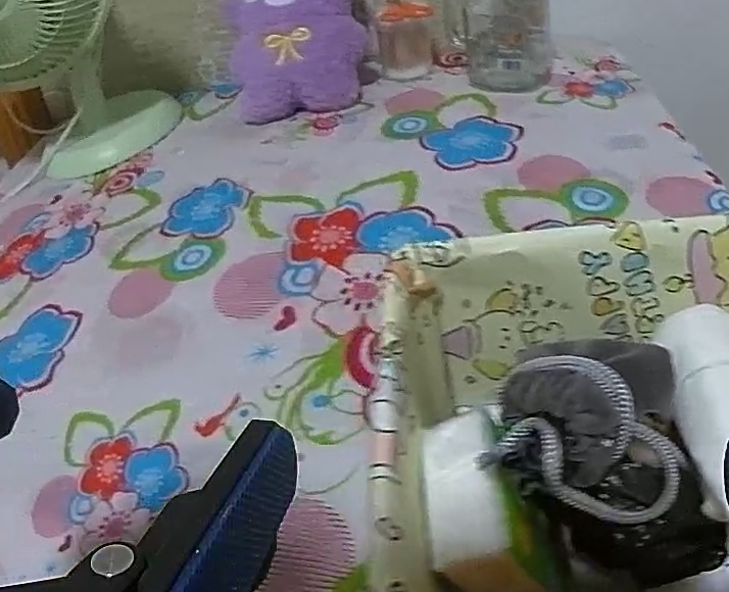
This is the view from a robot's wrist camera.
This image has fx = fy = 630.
Which of these is closer to the viewer: pixel <582, 125> or pixel <208, 93>? pixel <582, 125>
Quick one: depth of pixel <55, 52> (cm)? No need to be exact. 50
Distance of pixel <339, 462> from the lens (cm)? No need to be exact. 28
